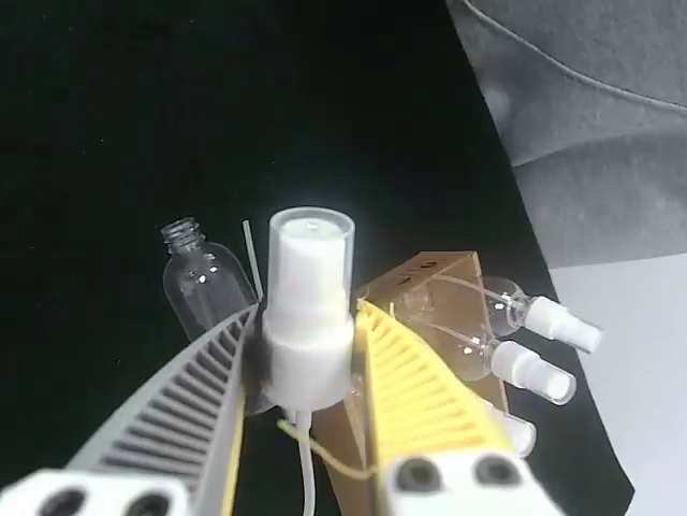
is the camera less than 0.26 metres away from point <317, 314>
Yes.
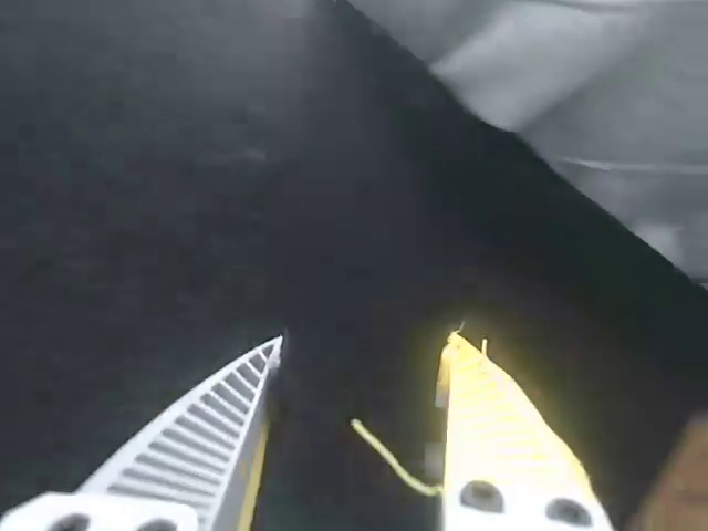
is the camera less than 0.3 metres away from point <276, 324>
Yes.
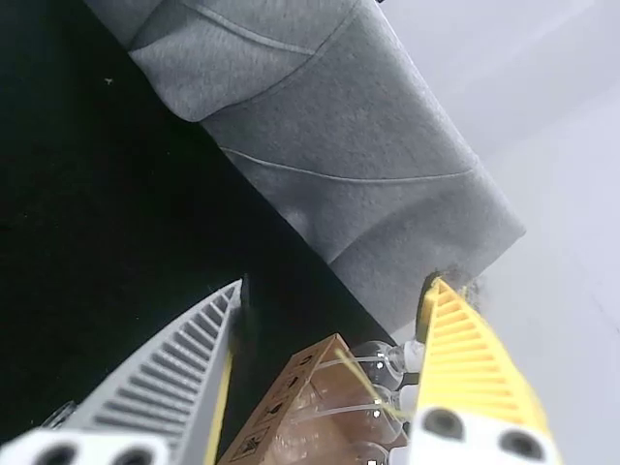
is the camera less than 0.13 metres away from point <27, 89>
No.
